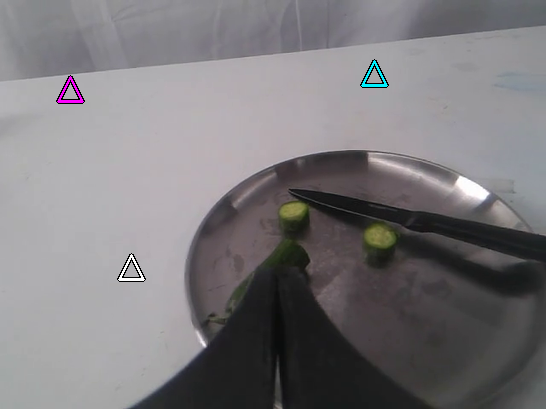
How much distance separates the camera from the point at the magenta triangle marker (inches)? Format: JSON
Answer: {"answer_in": 26}
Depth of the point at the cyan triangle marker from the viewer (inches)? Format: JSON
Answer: {"answer_in": 24}
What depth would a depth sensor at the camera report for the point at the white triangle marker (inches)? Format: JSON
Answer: {"answer_in": 13}
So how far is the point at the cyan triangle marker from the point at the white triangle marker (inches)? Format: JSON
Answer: {"answer_in": 17}
